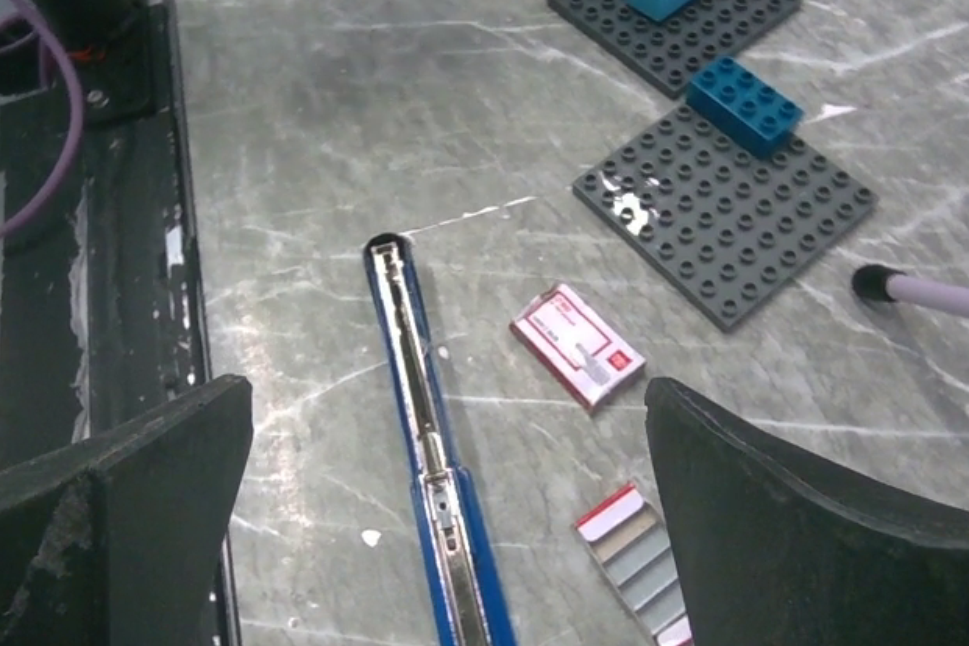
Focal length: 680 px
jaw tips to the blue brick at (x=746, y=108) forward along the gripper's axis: 27 cm.
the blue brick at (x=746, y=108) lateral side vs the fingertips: Right.
